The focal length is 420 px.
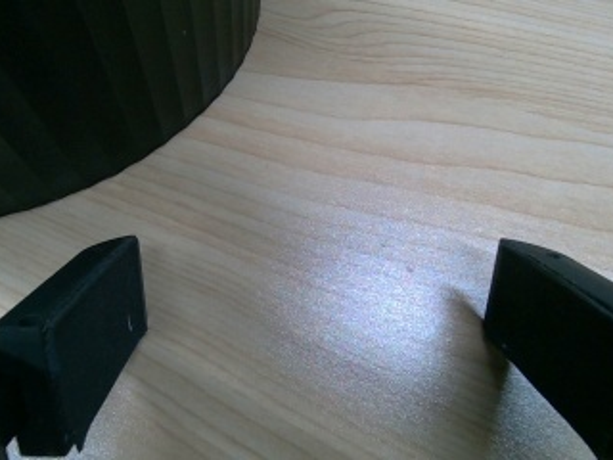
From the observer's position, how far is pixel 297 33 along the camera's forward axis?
15.1 cm

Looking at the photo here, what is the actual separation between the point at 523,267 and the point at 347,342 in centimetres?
4.1

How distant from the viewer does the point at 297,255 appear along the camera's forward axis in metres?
0.109

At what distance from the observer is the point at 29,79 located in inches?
3.14

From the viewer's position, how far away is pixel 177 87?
11.0 centimetres

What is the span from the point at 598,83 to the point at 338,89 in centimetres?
8.8

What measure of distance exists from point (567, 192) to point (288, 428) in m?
0.101

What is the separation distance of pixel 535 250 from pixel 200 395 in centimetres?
7.5

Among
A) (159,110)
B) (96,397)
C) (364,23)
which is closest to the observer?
(96,397)

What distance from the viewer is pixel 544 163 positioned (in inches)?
5.05

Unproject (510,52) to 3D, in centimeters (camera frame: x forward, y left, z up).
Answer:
(15.1, -7.2, 6.3)

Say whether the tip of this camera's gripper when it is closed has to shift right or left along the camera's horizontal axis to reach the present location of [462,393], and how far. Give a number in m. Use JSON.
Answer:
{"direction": "right", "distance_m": 0.034}

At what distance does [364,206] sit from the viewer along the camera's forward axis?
0.385 feet

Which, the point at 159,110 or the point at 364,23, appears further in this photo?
the point at 364,23

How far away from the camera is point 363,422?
0.091 meters

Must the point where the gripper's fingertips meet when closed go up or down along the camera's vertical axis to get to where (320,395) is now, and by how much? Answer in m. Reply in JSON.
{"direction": "down", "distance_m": 0.030}

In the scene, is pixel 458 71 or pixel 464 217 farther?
pixel 458 71

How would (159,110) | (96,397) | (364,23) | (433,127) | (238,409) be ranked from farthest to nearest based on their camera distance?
(364,23), (433,127), (159,110), (238,409), (96,397)

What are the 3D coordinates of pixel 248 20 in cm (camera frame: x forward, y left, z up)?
(13.4, 1.9, 6.8)

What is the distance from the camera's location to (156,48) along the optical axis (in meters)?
0.096

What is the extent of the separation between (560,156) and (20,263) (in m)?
0.156

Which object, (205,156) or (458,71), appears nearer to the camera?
(205,156)

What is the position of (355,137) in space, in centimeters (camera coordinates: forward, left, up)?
(12.9, -1.5, 2.8)

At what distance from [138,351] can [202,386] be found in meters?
0.017

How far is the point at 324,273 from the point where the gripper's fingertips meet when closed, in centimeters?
0.8

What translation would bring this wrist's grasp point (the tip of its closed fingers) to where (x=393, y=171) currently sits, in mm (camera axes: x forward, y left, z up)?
(11, -24, 24)

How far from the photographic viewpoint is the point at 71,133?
0.096 m
